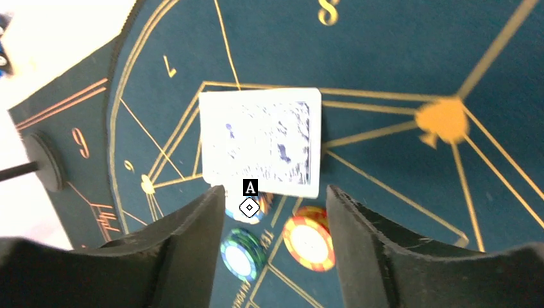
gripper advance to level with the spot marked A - 0.028 m
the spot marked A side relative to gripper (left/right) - left
